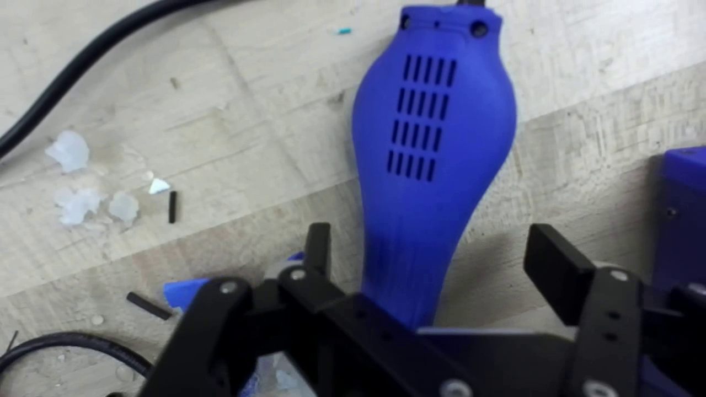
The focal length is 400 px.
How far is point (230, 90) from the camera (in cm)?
15.6
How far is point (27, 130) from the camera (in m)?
0.146
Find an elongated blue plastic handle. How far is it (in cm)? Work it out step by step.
Location: (434, 112)
Edge pixels: (352, 124), (488, 186)
Apparent span = √((488 − 352)² + (186 − 124)²) = 149 px
True span ≈ 5.1 cm
Depth = focal length × true span ÷ apparent span = 400 × 5.1 ÷ 149 = 13.7 cm
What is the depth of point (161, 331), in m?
0.191
